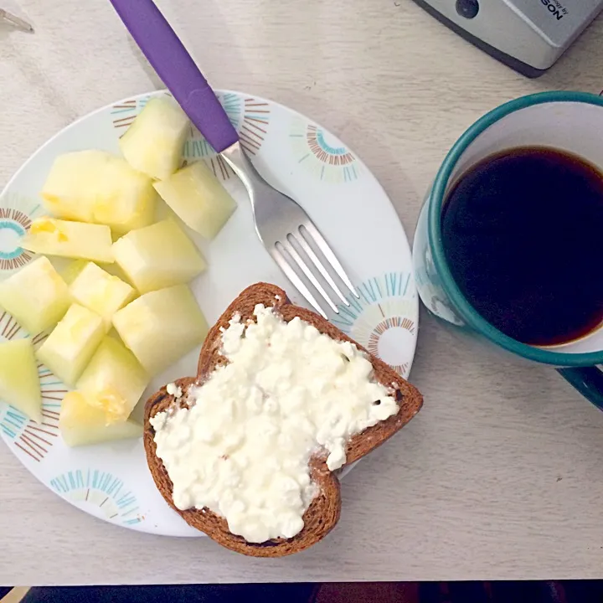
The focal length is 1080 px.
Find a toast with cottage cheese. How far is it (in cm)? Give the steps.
Pixel: (317, 464)
Edges: (239, 552), (312, 313)
Size in the image = √((312 - 239)² + (552 - 313)²) = 250 px
Actual size ≈ 11.7 cm
Distance from the camera = focal length × actual size / size in the image = 1080 × 11.7 / 250 = 50.5 cm
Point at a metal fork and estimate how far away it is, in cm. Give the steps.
Pixel: (291, 234)
Edges: (229, 147), (337, 313)
Size in the image = √((337 - 229)² + (313 - 147)²) = 198 px
Actual size ≈ 9.6 cm
Distance from the camera = focal length × actual size / size in the image = 1080 × 9.6 / 198 = 52.4 cm
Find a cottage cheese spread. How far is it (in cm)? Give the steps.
Pixel: (268, 423)
Edges: (186, 508), (342, 342)
Size in the image = √((342 - 186)² + (508 - 342)²) = 228 px
Actual size ≈ 10.4 cm
Distance from the camera = focal length × actual size / size in the image = 1080 × 10.4 / 228 = 49.3 cm
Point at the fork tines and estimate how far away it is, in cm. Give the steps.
Pixel: (311, 266)
Edges: (288, 233), (338, 312)
Size in the image = √((338 - 288)² + (312 - 233)²) = 93 px
Actual size ≈ 4.6 cm
Distance from the camera = focal length × actual size / size in the image = 1080 × 4.6 / 93 = 53.4 cm
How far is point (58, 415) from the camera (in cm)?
52.0
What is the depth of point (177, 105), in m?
0.523
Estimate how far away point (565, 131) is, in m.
0.443
